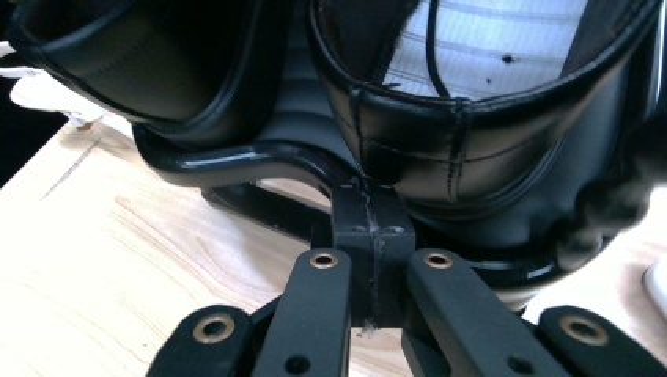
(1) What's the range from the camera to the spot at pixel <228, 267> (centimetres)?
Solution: 28 centimetres.
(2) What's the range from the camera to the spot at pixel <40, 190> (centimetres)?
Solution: 38 centimetres.
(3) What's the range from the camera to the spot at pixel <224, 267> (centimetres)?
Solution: 28 centimetres.
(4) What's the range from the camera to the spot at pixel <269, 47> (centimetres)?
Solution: 18 centimetres.
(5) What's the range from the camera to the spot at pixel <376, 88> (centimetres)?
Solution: 7 centimetres.
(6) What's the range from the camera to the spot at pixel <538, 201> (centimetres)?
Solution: 12 centimetres.
